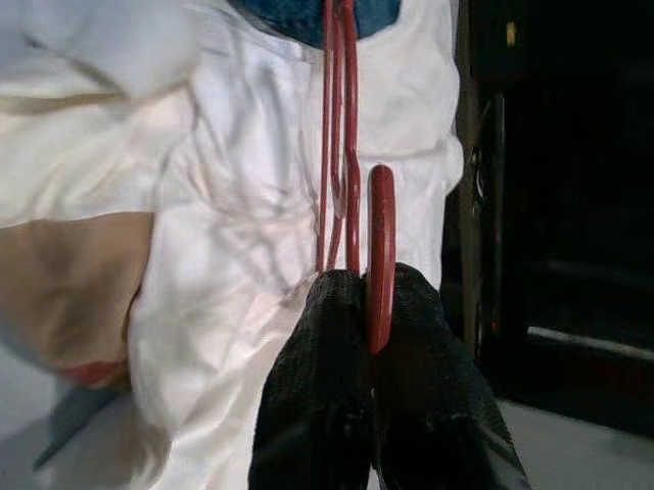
| range offset the spot at pixel [416, 113] behind the spot at pixel [285, 247] | 19 cm |
| more remote of the spot at pixel [53, 344] and the spot at pixel [292, 254] | the spot at pixel [292, 254] |
| the spot at pixel [104, 406] observed depth | 19 cm |
| the spot at pixel [53, 344] distance from the spot at pixel [292, 254] | 15 cm |
| sensor-to-spot at pixel [81, 387] distance | 18 cm |
| lens-to-spot at pixel [107, 339] distance | 18 cm |
